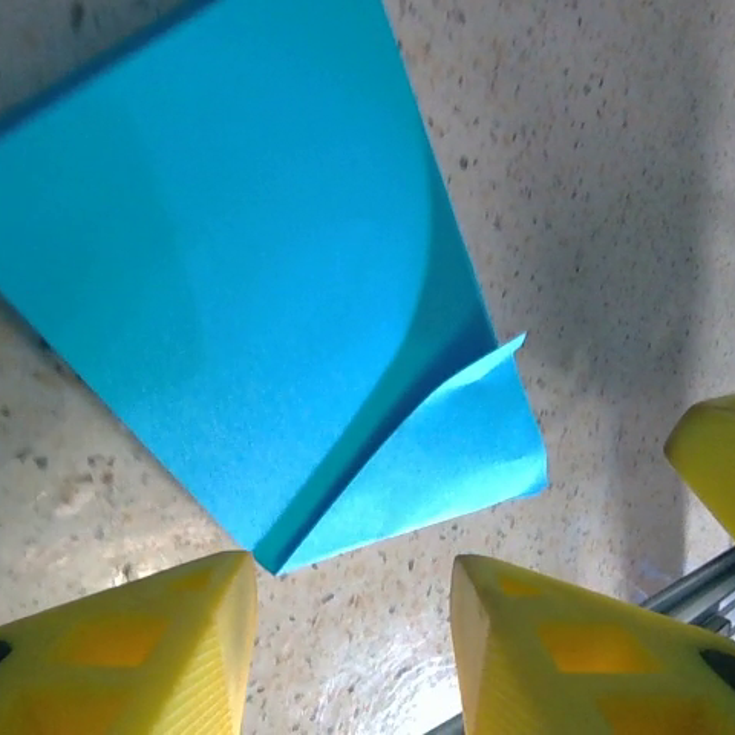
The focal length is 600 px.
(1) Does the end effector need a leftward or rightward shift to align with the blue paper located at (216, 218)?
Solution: left
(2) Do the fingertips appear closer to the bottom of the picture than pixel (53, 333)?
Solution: yes
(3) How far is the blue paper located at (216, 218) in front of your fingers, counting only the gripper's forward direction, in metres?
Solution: 0.043 metres
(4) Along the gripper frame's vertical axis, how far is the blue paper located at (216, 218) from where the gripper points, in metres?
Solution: up by 0.047 metres
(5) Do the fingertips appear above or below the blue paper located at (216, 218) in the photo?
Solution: below
